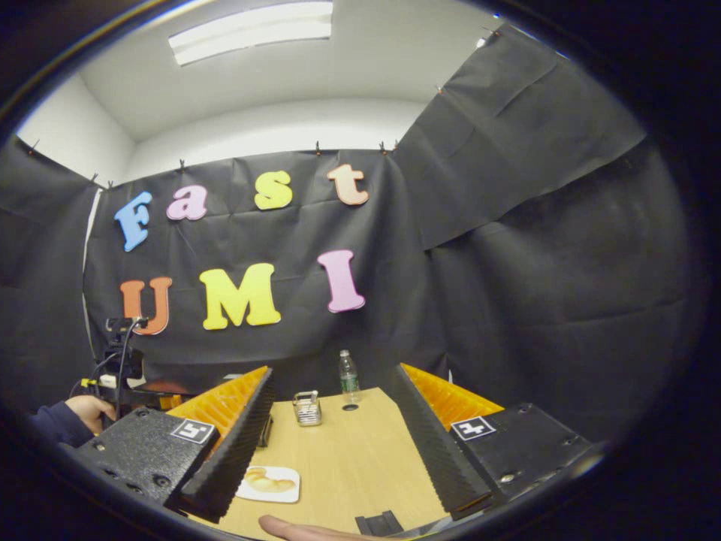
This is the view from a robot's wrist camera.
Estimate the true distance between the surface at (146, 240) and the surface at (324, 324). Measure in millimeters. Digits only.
1081
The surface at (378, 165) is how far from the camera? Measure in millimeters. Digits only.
1391
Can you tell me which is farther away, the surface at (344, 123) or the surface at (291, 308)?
surface at (344, 123)
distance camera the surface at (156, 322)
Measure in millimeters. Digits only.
800
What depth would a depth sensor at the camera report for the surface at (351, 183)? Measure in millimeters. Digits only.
1299
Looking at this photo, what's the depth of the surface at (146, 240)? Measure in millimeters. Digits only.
902
